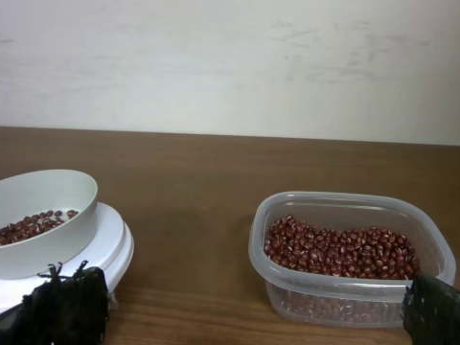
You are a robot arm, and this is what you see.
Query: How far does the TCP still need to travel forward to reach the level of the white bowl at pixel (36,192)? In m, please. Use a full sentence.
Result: The along-axis distance from the fingertips to the white bowl at pixel (36,192) works out to 0.213 metres.
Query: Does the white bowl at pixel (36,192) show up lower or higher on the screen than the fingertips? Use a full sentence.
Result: The white bowl at pixel (36,192) is higher in the picture.
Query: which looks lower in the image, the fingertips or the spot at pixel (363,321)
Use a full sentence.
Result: The spot at pixel (363,321) is lower in the image.
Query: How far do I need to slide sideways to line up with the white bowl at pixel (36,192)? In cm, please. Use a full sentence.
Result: The off-center distance of the white bowl at pixel (36,192) from the gripper centerline is 23.7 centimetres to the left.
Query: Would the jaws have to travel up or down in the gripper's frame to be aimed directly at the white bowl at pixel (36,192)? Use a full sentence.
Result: For pointing at the white bowl at pixel (36,192), the required vertical shift in gripper coordinates is down.
